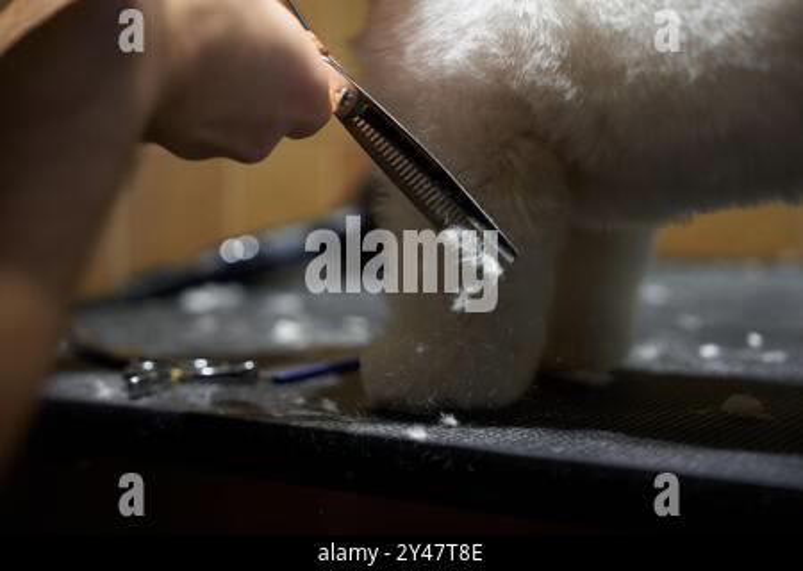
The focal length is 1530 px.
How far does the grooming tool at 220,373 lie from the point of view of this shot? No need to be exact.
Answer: Close to 1.04 m.
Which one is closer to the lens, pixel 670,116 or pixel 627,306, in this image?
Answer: Pixel 670,116 sits closer.
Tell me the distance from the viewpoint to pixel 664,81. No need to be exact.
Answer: 0.85 m or so.
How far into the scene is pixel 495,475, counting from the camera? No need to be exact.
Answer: 0.83 m or so.
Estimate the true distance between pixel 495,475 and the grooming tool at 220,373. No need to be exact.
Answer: About 0.28 m, straight-line.
